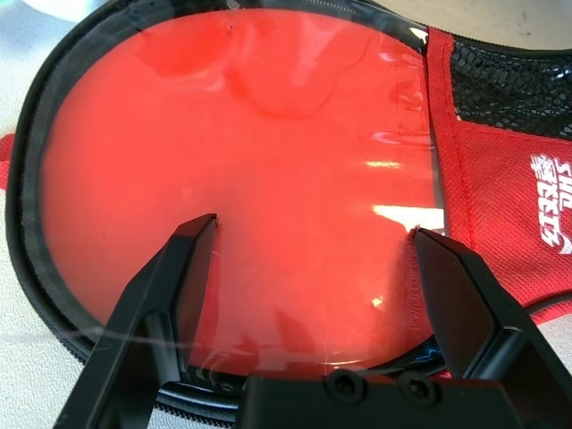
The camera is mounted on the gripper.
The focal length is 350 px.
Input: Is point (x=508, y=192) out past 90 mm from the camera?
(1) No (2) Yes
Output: (2) Yes
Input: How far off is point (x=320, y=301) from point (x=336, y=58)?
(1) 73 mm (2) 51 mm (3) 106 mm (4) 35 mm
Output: (3) 106 mm
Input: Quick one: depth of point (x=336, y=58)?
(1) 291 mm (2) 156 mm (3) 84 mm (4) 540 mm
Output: (2) 156 mm
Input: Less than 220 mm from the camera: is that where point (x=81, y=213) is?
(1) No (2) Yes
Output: (2) Yes
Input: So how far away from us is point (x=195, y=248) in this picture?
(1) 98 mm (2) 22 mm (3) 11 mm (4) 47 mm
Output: (1) 98 mm
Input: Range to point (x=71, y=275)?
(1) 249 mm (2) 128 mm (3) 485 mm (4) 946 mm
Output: (2) 128 mm
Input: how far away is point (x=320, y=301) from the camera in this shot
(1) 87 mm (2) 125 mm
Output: (2) 125 mm
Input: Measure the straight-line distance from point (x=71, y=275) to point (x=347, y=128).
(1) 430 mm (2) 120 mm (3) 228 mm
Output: (2) 120 mm
